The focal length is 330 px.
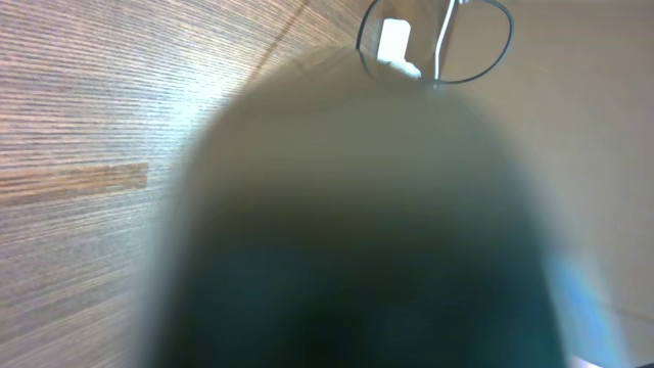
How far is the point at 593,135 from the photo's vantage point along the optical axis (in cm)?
67.1

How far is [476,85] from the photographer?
2.491 feet

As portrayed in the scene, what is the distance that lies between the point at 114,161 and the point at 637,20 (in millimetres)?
887

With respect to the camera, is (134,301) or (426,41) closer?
(134,301)

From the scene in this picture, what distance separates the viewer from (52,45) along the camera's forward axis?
15.4 cm

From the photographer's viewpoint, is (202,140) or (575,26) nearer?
(202,140)

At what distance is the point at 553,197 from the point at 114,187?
2.640 ft

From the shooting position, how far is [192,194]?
0.241 m

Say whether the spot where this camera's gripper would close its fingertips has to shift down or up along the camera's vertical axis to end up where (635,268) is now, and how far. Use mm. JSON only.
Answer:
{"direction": "down", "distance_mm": 135}

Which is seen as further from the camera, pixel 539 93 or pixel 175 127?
pixel 539 93

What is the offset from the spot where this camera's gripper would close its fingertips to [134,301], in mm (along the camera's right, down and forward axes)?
(-135, 48, 136)

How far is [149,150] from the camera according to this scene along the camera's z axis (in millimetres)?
210

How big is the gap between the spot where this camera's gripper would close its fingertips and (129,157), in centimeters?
16.7

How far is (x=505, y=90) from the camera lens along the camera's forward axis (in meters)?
0.734

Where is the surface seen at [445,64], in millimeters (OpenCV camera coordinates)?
(281, -287, 789)

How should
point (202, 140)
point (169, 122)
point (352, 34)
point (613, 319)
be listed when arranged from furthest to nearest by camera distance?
point (613, 319)
point (352, 34)
point (202, 140)
point (169, 122)

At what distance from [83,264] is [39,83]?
0.338ft

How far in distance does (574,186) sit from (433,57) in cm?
40.4

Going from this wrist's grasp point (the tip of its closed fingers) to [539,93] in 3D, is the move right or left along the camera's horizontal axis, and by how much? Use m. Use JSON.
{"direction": "right", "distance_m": 0.456}

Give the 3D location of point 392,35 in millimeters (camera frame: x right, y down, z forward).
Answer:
(90, -207, 456)

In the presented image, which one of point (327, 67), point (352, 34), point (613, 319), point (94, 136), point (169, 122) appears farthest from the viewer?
point (613, 319)

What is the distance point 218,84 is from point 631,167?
79.6cm

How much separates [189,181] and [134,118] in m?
0.060

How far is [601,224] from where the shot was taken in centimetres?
68.0

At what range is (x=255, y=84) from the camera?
276 mm

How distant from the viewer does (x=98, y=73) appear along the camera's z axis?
0.568 ft

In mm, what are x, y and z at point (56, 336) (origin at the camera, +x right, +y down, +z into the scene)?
(-159, 89, 192)
